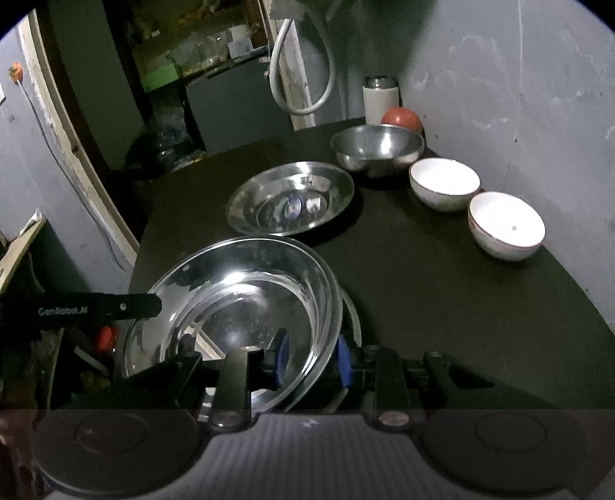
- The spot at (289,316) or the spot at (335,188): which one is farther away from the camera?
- My answer is the spot at (335,188).
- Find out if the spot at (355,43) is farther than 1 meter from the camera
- Nope
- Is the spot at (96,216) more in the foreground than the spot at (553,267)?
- Nope
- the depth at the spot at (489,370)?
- It's roughly 0.175 meters from the lens.
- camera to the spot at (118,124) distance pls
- Roughly 1.385 meters from the viewpoint.
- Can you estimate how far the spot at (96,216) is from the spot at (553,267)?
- That's roughly 1.152 meters.
